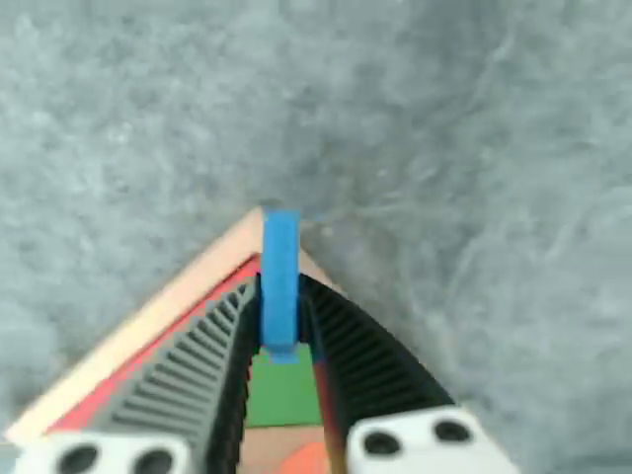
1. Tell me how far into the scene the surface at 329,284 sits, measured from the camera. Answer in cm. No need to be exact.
17 cm
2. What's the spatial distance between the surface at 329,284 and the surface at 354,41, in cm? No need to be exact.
8 cm
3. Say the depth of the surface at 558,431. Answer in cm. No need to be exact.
21 cm
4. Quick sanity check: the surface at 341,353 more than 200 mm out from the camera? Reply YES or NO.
NO
